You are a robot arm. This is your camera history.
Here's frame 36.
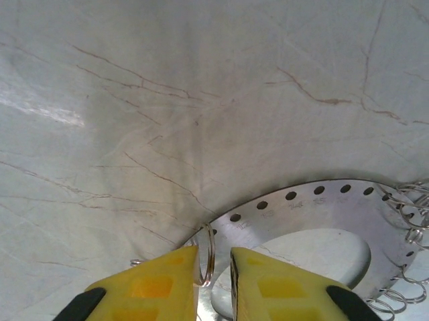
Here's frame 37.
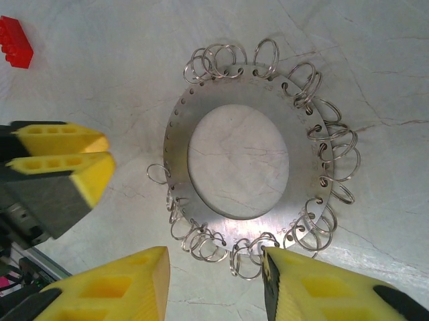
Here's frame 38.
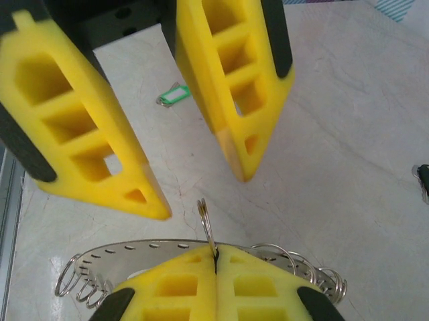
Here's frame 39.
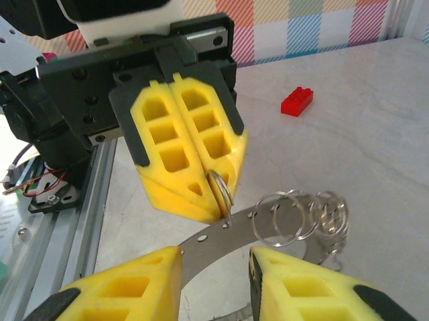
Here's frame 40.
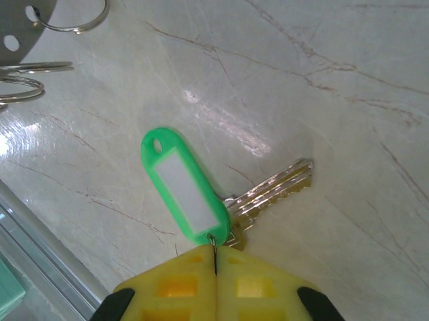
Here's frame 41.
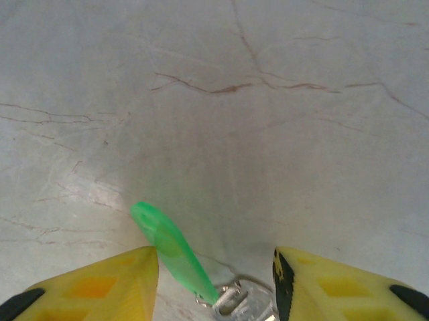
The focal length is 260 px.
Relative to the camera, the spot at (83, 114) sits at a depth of 85 millimeters.
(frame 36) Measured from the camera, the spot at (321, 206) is 110 millimeters away.
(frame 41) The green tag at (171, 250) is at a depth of 95 millimeters.
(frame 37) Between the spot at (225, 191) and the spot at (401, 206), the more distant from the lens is the spot at (225, 191).
